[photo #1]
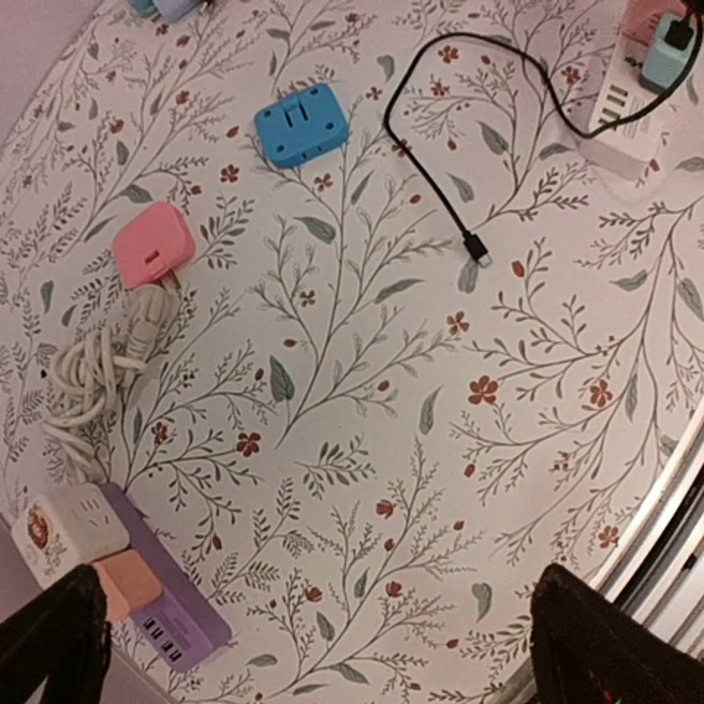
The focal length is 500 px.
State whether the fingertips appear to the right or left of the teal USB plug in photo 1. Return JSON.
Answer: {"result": "left"}
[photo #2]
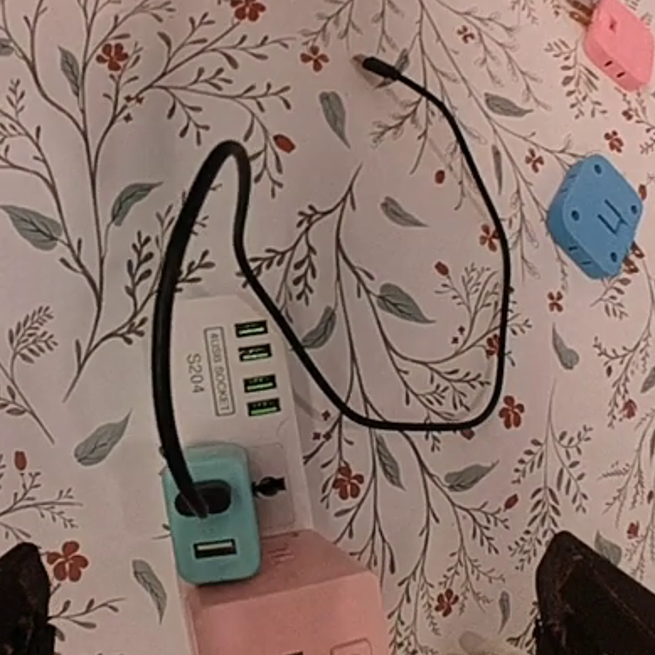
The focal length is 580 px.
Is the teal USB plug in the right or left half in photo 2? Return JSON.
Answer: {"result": "left"}
